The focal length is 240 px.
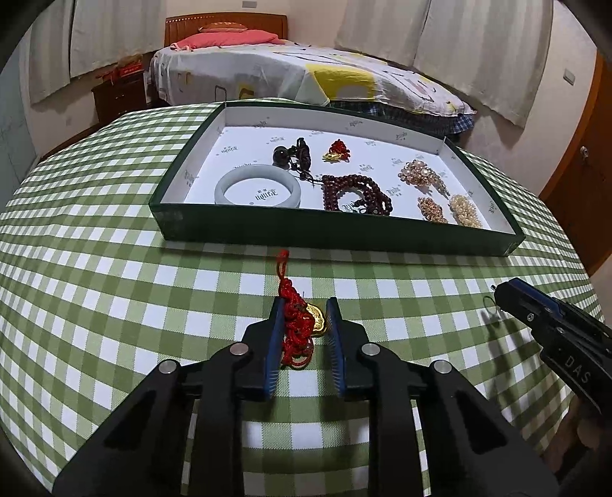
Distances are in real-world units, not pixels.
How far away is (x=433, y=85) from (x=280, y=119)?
132.2 cm

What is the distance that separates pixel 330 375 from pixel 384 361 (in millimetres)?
49

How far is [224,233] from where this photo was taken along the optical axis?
0.141 meters

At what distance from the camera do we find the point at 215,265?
0.138 m

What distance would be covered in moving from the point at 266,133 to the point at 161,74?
1.669 m

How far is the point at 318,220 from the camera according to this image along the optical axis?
0.441ft

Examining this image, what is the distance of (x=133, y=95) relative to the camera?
1169 mm

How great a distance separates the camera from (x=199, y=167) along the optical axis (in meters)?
0.196

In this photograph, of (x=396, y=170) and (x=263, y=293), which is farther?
(x=396, y=170)

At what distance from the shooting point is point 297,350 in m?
0.110

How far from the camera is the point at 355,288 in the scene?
14.2 cm

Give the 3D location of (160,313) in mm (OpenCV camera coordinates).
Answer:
(-83, 38, 112)

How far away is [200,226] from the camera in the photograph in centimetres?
13.3

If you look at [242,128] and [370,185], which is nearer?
[370,185]

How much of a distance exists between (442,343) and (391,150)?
0.248m

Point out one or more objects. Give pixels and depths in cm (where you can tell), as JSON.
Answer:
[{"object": "green tray", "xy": [325, 233], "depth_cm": 14.5}, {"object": "checked tablecloth", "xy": [114, 275], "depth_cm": 11.9}, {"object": "jade bangle", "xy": [257, 186]}, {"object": "red knotted charm", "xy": [296, 328], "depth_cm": 11.1}]

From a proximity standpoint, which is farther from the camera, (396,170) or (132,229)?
(396,170)

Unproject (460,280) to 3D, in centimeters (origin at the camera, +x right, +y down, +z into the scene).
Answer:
(12.3, 2.7, 15.8)
